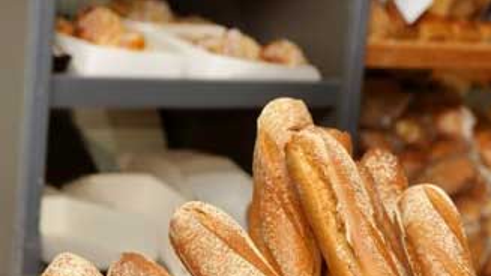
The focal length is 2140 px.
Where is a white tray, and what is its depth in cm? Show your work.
Position in the image: (221, 63)
Edge pixels: (138, 27), (319, 80)
Span in pixels = sqrt((319 - 138)**2 + (80 - 27)**2) = 189 px
Real span ~ 30.1 cm
Depth = focal length * real span / span in pixels = 2140 * 30.1 / 189 = 340.8 cm
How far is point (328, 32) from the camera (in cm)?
367.8
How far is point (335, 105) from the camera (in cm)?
368.7
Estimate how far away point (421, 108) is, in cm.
403.3
